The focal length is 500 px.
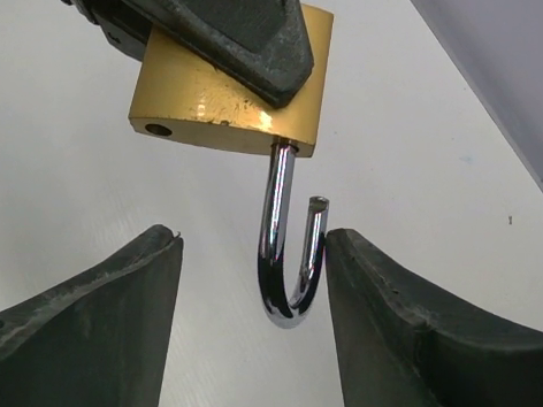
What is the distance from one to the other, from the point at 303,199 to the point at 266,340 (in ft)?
0.486

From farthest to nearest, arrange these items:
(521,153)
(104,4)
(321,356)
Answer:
(521,153) > (321,356) > (104,4)

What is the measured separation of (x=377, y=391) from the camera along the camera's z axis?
0.087 meters

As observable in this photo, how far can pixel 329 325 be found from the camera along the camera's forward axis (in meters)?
0.467

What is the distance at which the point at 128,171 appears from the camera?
0.475 metres

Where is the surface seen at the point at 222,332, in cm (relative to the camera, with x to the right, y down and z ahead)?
(-4.3, 11.2, 43.8)

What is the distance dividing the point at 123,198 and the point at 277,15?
14.71 inches

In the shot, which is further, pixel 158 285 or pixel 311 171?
pixel 311 171

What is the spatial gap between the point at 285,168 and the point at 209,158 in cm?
39.0

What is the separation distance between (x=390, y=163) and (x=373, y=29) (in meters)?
0.206

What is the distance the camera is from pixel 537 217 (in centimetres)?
59.0

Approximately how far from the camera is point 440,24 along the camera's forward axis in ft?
2.277

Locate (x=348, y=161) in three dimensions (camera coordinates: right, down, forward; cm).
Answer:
(8.4, -4.7, 55.0)

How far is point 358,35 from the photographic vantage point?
64.0cm

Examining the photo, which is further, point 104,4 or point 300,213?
point 300,213

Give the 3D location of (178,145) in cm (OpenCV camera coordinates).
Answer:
(-9.5, -5.9, 50.2)

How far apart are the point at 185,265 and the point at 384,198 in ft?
0.748

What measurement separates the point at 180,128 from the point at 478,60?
0.648 metres

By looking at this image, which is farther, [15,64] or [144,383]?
[15,64]

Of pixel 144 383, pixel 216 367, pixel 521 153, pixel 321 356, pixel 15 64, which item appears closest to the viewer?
pixel 144 383

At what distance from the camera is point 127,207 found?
461mm

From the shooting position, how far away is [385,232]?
1.724 feet

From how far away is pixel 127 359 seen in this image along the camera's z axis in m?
0.090
